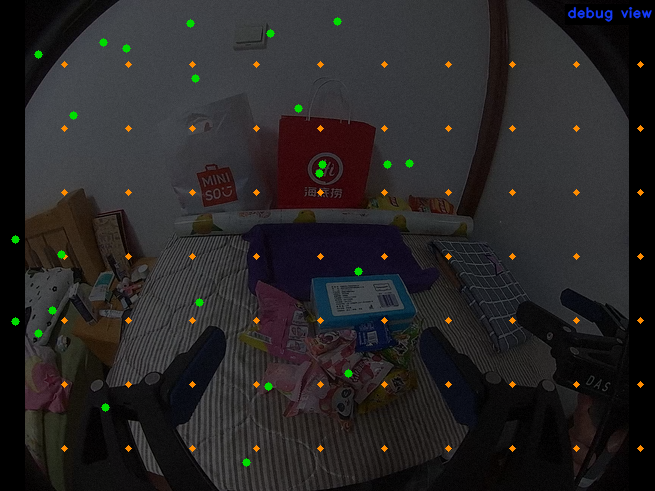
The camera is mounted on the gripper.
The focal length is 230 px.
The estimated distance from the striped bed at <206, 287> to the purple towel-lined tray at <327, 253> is 26.7 centimeters.
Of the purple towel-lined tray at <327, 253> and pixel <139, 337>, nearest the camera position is pixel <139, 337>.
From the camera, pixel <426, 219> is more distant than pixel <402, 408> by 34.3 centimeters.
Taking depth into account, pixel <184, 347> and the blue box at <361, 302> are 28.8 centimeters apart.
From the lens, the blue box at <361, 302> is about 33.8 centimeters away.
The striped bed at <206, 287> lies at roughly 40.3 centimeters from the camera.
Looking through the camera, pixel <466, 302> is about 44.0 centimeters away.
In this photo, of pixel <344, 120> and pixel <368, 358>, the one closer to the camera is pixel <368, 358>.
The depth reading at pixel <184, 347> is 30.0 centimeters.
